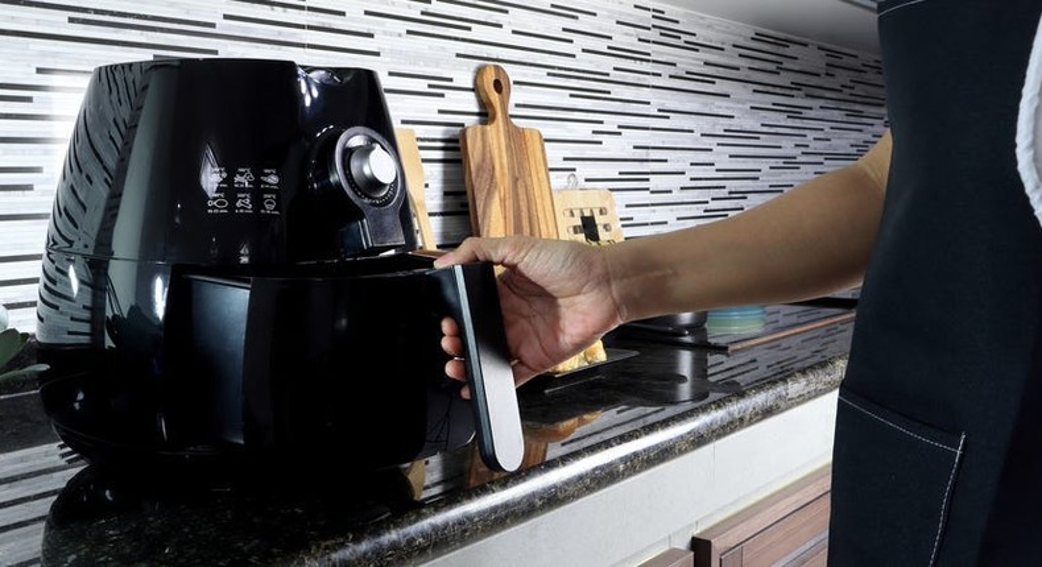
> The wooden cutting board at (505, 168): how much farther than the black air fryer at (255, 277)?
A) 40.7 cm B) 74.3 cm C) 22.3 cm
B) 74.3 cm
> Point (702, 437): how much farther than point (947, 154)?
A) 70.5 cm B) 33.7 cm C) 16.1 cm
B) 33.7 cm
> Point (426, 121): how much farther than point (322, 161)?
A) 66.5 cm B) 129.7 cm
A) 66.5 cm
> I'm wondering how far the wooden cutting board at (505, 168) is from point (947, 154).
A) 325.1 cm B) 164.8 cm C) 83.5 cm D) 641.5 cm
C) 83.5 cm
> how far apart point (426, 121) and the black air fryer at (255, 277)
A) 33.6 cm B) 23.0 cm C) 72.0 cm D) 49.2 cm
C) 72.0 cm
